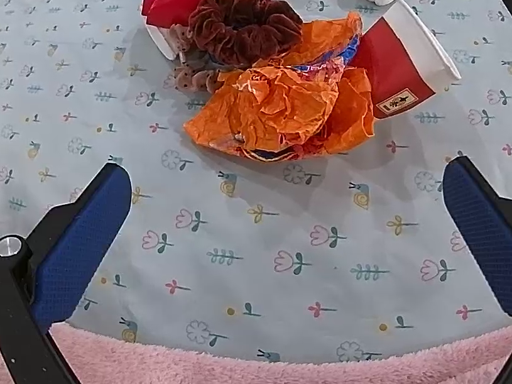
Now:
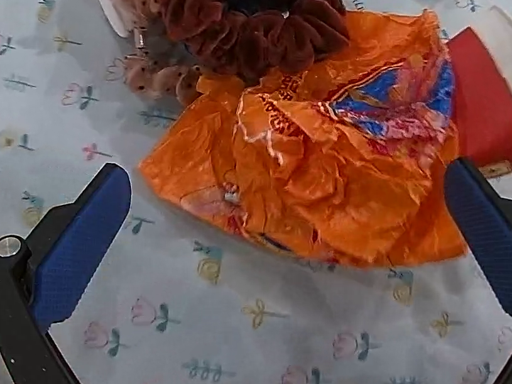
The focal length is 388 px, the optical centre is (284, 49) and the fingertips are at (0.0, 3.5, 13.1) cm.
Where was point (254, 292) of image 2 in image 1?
[256, 200]
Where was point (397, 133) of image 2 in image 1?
[315, 68]
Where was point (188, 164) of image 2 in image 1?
[214, 123]
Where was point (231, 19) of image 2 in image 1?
[230, 32]
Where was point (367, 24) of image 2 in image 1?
[318, 28]
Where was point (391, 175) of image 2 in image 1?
[312, 91]
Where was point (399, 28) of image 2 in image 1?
[337, 26]
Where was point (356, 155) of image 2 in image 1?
[292, 83]
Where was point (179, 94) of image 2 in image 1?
[209, 86]
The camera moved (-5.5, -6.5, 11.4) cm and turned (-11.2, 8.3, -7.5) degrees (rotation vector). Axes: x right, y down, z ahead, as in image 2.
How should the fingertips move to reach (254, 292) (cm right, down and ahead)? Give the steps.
In image 1: (256, 200)
Lens distortion: too large to triangulate
Depth ≈ 15.7 cm
Right of the camera ≈ -1.4 cm
Down from the camera ≈ 11.5 cm
Offset = (right, down, depth) - fingertips = (-1.4, 11.5, 15.7) - (0.0, 3.5, 13.1) = (-1.4, 8.0, 2.6) cm
Between the fingers? no
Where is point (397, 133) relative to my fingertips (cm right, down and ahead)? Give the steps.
In image 1: (315, 68)
Lens distortion: small
Without the rotation = (315, 68) rotated by (11.2, -8.3, 7.5) degrees = (261, -8)
Parallax in y = -8 - 133 = -141 px
Pixels from centre = -8 - 49 = -57 px
Depth = (focal length · move down - pixels from centre · move ahead) / parallax = (388 · (-6.5) - (-57) · 11.4) / (-141) = (-2522 - (-649.8)) / (-141) = -1872.2 / (-141) = 13.3 cm
Right of the camera ≈ 4.1 cm
Down from the camera ≈ 3.0 cm
Offset = (right, down, depth) - fingertips = (4.1, 3.0, 13.3) - (0.0, 3.5, 13.1) = (4.1, -0.5, 0.2) cm
Between the fingers? maybe
